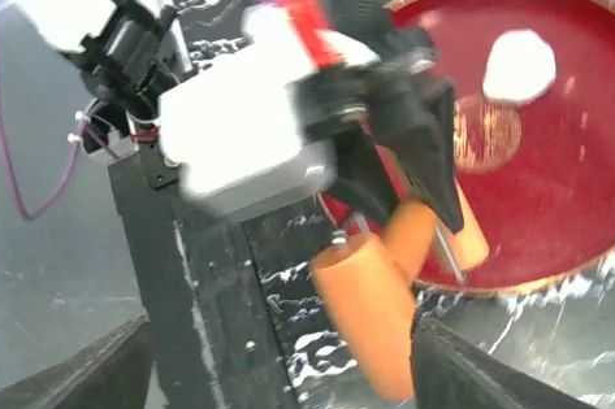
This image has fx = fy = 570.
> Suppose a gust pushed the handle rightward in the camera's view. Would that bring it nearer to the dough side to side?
yes
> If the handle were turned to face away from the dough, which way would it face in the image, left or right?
left
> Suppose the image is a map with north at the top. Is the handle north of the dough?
no
